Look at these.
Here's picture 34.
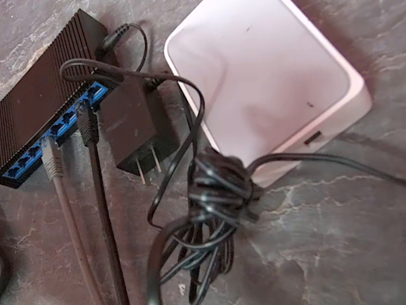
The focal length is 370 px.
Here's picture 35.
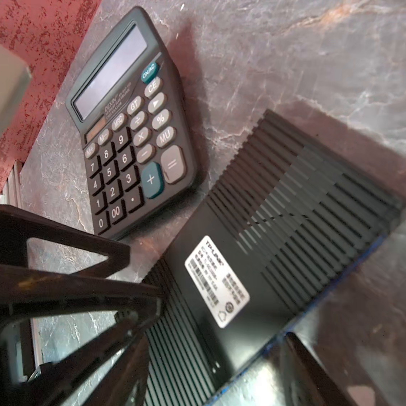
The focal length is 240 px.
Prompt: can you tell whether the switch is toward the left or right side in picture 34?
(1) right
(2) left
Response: (2) left

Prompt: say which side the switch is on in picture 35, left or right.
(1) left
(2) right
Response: (2) right

